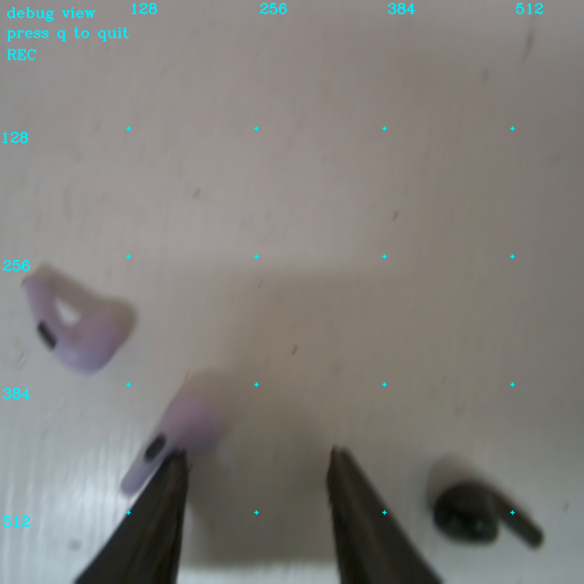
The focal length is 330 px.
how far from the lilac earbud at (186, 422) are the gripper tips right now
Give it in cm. 2.4 centimetres
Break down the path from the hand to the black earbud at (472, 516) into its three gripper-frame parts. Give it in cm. right by 6.1 centimetres, then down by 0.9 centimetres, then back by 0.8 centimetres
